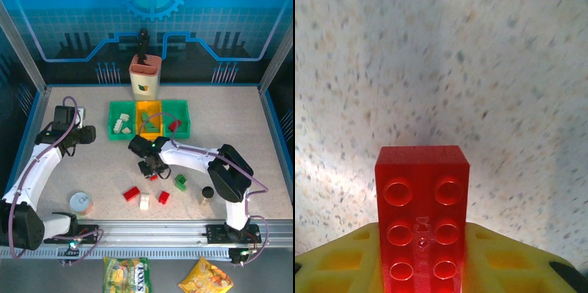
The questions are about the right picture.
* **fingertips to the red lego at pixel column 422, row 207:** 0.02 meters
